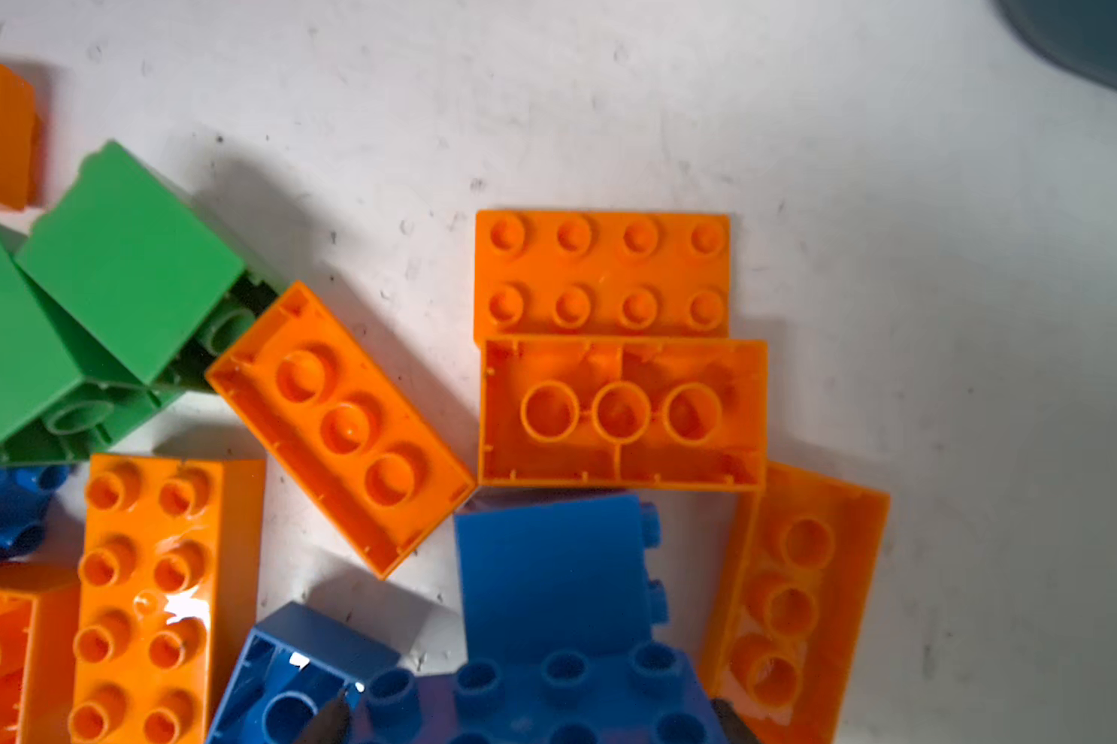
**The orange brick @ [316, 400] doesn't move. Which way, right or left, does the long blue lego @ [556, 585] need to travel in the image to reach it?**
left

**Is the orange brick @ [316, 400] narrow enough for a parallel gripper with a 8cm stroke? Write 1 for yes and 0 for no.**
1

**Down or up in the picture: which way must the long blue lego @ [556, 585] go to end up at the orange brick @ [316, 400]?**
up

